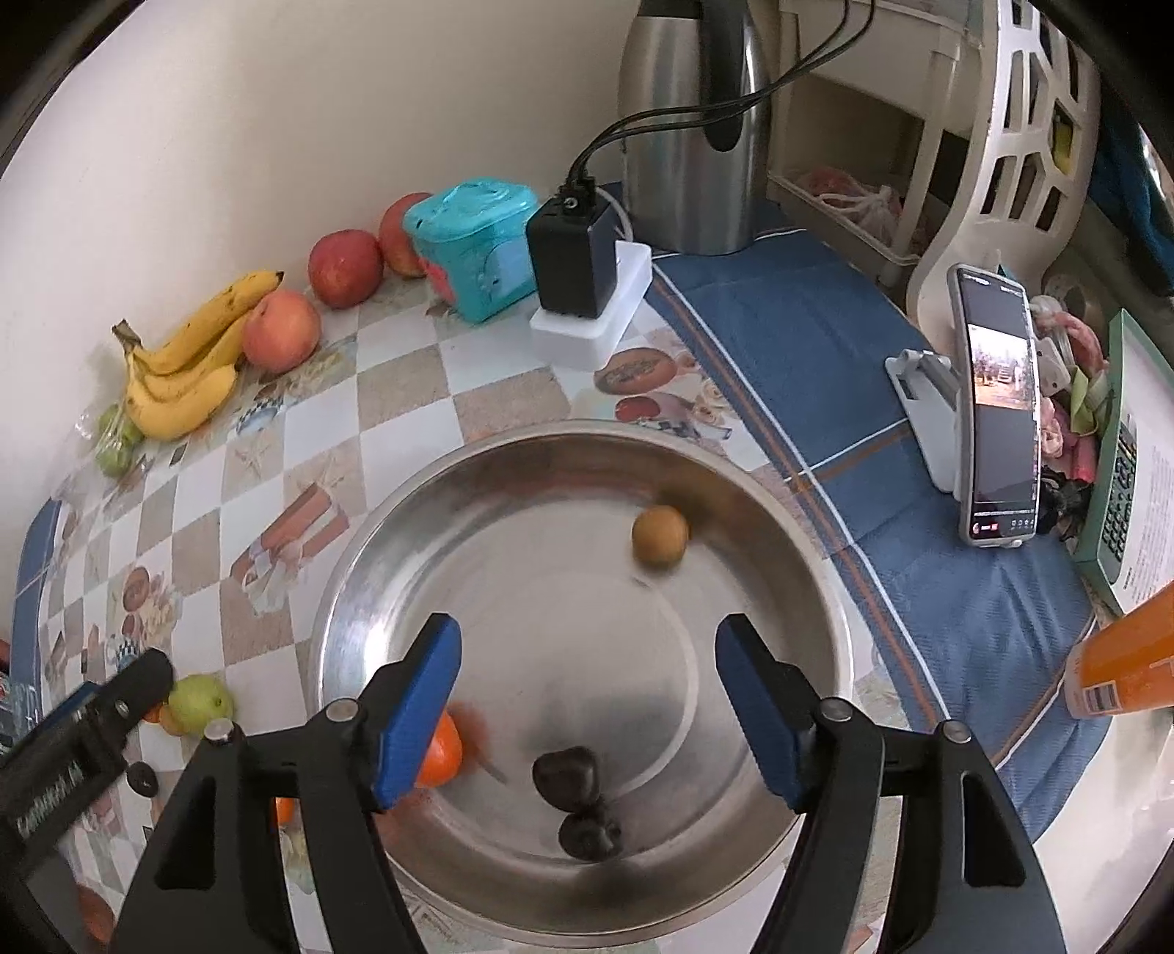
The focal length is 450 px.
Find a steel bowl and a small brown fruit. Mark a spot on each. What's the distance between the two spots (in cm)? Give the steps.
Steel bowl: pixel (353, 588), depth ≈ 19.3 cm
Small brown fruit: pixel (659, 536), depth ≈ 20.1 cm
Difference across the image ≈ 14.7 cm
Depth difference = 20.1 - 19.3 = 0.8 cm
Distance = √(difference across the image² + depth difference²) = √(14.7² + 0.8²) = 14.7 cm
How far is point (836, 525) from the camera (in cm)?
21.3
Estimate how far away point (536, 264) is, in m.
0.226
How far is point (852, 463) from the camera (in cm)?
22.9
